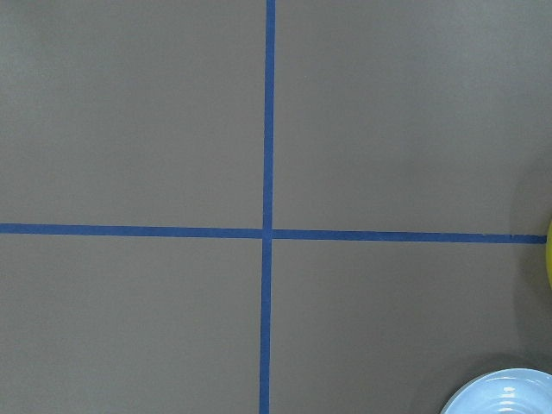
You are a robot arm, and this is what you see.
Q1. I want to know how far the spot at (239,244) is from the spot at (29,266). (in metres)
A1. It's about 0.200 metres.

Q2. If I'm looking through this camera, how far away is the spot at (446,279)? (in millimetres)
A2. Depth: 409 millimetres.

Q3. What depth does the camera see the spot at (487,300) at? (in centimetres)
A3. The depth is 41.1 centimetres.

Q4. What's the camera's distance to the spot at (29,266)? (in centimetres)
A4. Around 38.1 centimetres.

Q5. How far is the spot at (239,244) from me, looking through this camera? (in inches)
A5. The camera is 15.6 inches from the spot at (239,244).

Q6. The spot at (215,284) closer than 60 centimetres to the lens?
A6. yep

